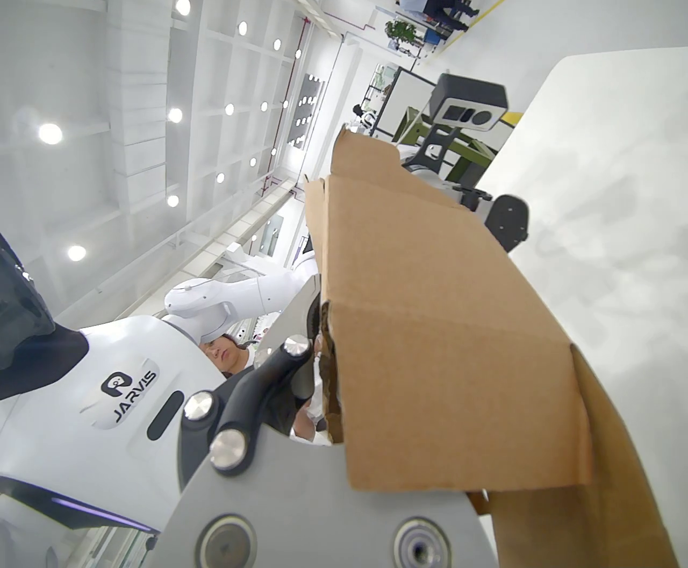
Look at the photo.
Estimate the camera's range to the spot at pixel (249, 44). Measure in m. Approximately 4.010 m
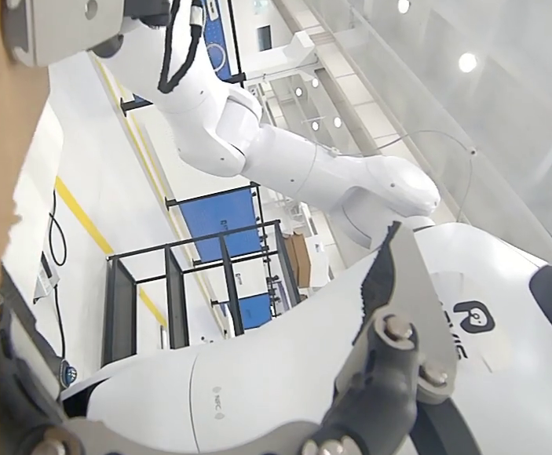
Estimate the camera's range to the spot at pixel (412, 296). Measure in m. Approximately 0.104 m
